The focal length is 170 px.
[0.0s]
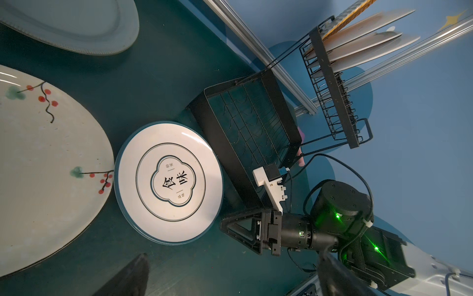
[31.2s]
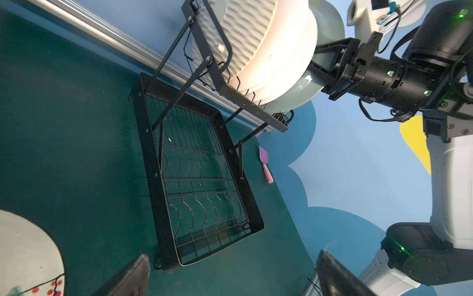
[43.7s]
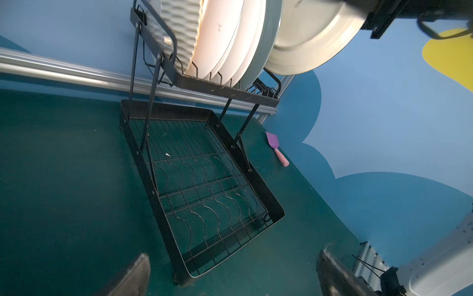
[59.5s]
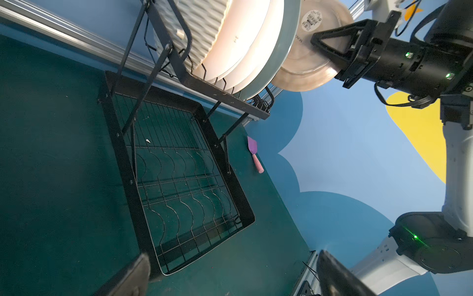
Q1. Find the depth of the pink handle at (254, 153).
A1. 0.777m

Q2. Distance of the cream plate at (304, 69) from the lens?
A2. 0.291m

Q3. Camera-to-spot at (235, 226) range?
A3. 0.478m

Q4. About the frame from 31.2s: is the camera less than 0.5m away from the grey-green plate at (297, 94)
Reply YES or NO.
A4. YES

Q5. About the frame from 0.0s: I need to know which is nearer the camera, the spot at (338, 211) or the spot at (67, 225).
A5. The spot at (67, 225)

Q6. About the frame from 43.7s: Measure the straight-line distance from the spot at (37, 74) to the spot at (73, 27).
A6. 0.114m

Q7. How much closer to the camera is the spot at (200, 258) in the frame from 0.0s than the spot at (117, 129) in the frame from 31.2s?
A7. 0.046m

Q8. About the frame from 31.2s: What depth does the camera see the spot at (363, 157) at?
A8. 0.671m

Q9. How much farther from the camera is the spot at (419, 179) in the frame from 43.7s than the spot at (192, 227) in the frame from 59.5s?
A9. 0.152m

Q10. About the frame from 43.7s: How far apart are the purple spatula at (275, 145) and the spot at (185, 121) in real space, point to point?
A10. 0.409m

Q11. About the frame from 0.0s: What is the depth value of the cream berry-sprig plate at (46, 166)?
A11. 0.188m

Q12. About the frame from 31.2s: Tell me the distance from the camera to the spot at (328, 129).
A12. 0.751m

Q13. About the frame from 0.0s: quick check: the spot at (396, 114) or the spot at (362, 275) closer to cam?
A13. The spot at (362, 275)

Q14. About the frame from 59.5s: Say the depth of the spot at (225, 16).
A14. 0.188m

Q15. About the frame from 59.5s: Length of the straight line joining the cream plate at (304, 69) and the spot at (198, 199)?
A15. 0.357m

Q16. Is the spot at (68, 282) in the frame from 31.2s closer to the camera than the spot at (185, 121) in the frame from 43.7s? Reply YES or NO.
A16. YES

